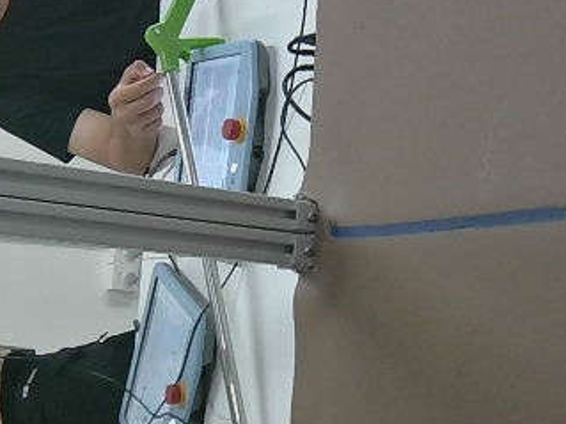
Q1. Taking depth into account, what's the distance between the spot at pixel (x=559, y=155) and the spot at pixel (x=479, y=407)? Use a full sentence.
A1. The distance of the spot at pixel (x=559, y=155) from the spot at pixel (x=479, y=407) is about 182 millimeters.

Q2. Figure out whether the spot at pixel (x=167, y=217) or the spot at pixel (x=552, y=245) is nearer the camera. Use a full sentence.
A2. Comparing the spot at pixel (x=552, y=245) with the spot at pixel (x=167, y=217), the nearer to the camera is the spot at pixel (x=552, y=245).

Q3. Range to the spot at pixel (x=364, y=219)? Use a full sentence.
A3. Measured from the camera, the spot at pixel (x=364, y=219) is 721 millimeters away.

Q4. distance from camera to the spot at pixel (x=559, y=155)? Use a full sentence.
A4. The z-distance from the camera to the spot at pixel (x=559, y=155) is 546 millimeters.

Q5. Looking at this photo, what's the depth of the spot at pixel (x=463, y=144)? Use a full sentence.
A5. The distance from the camera to the spot at pixel (x=463, y=144) is 625 millimeters.

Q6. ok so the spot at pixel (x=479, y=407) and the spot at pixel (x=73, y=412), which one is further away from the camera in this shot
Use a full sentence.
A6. Between the spot at pixel (x=479, y=407) and the spot at pixel (x=73, y=412), the greater distance from the camera belongs to the spot at pixel (x=73, y=412).

